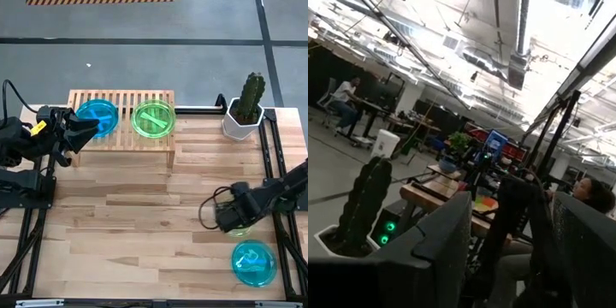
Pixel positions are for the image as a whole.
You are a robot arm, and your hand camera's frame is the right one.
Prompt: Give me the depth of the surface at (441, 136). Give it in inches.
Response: 234.1 in.

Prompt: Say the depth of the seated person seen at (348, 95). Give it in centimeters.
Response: 591.7 cm.

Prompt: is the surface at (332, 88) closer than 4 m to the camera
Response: No.

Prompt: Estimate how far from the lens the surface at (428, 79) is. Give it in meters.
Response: 5.862 m.

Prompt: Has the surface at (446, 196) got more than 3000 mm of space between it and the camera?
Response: No.

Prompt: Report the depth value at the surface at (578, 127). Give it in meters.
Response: 5.314 m.

